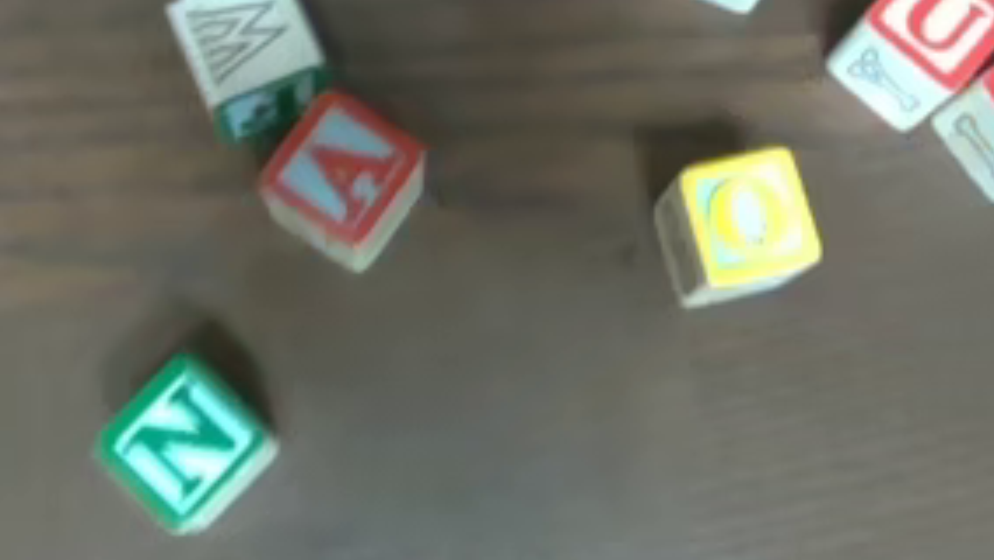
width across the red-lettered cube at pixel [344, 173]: 3.3 cm.
